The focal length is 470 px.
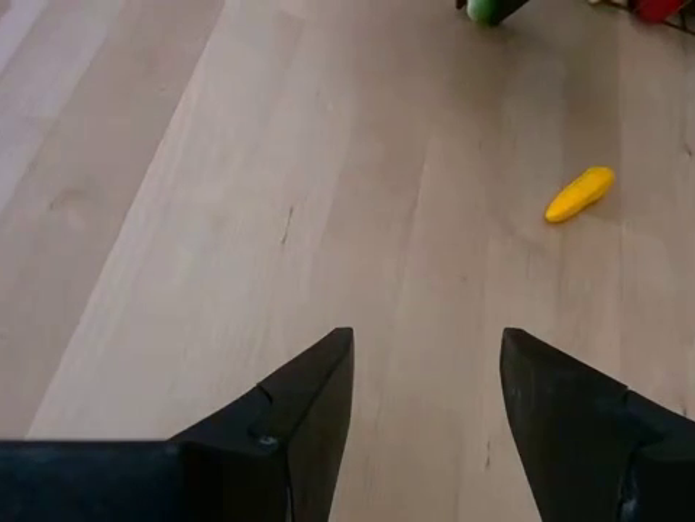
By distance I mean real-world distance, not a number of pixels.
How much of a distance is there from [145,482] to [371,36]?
32.0 cm

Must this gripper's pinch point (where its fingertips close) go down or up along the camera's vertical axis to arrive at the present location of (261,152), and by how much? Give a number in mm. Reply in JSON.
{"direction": "up", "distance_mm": 80}

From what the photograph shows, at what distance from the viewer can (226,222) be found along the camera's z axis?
246 millimetres

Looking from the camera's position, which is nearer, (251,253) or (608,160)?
(251,253)

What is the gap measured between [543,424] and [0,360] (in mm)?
219

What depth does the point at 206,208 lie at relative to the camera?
0.808ft

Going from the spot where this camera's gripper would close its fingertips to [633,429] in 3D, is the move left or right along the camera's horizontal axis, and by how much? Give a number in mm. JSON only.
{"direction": "right", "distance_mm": 18}

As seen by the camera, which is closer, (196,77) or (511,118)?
(196,77)

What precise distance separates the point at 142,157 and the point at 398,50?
0.175 m

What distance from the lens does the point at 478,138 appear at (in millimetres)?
299

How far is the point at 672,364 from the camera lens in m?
0.270

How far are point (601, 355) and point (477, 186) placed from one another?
126mm

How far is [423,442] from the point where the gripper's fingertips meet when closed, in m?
0.138

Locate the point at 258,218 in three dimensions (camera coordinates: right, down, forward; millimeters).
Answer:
(-46, -22, 250)

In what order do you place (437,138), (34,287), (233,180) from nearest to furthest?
(34,287) < (233,180) < (437,138)

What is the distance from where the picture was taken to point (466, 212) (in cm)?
27.7

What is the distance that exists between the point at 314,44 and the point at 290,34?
0.016 m

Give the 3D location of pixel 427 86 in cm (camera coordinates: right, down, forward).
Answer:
(5.3, -11.5, 30.5)

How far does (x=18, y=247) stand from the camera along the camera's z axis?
223 mm

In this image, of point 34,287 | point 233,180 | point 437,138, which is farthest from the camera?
point 437,138

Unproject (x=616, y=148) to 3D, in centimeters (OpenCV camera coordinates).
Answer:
(19.5, -8.2, 32.3)

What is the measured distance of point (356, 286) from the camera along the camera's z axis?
0.248 m

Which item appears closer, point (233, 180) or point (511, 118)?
point (233, 180)

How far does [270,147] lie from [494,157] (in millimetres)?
141

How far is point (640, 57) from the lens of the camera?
0.364 m

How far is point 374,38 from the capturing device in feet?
1.015

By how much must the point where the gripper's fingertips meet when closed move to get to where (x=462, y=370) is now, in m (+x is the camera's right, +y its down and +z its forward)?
(0.041, 0.038, 0.135)
